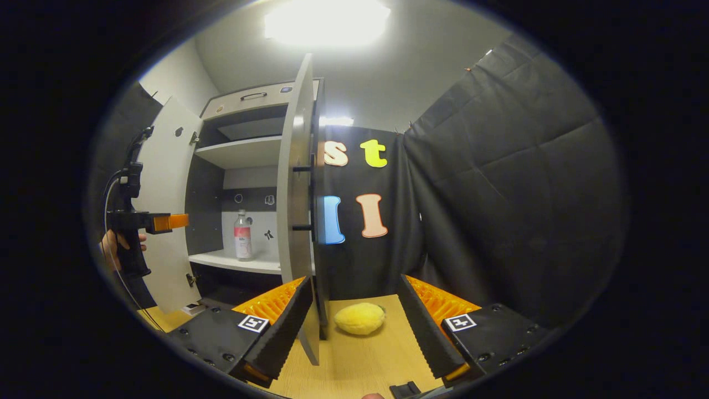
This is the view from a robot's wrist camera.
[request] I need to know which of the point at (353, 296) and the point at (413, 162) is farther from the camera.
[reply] the point at (413, 162)
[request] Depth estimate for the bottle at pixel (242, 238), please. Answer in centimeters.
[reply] 51.3 cm
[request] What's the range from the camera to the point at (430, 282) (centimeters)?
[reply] 93.1 cm
